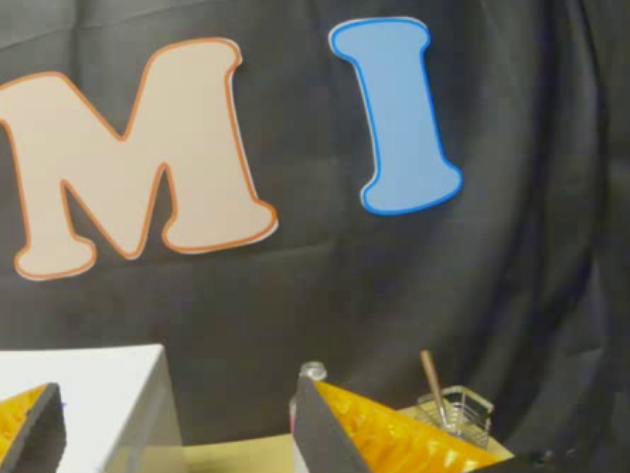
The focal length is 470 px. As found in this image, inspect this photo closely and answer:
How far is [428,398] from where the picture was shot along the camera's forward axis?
58.3cm

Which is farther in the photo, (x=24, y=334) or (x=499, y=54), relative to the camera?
(x=499, y=54)

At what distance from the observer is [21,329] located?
0.546 metres

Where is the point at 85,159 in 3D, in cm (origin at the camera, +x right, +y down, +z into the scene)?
(-30.0, -11.6, 53.8)

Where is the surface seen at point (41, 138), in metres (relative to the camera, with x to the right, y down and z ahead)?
(-0.366, -0.152, 0.525)

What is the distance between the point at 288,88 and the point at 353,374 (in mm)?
461

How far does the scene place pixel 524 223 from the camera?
2.170 ft

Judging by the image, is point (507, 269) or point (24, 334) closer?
point (24, 334)

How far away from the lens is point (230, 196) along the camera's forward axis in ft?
1.891

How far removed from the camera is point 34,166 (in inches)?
20.70

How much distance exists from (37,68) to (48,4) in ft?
0.418

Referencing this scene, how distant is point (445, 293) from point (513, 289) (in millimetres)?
129

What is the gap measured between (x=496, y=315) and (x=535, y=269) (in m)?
0.103

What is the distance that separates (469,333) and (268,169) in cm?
41.3

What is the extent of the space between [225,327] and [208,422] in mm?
174

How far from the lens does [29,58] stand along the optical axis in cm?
51.8

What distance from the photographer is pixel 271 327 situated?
607 millimetres

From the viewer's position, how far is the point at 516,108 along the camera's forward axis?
2.092ft

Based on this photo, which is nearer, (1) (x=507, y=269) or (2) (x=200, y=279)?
(2) (x=200, y=279)

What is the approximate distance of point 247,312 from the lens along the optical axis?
0.598 m

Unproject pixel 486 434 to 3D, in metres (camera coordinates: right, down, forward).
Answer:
(0.228, 0.268, 0.482)
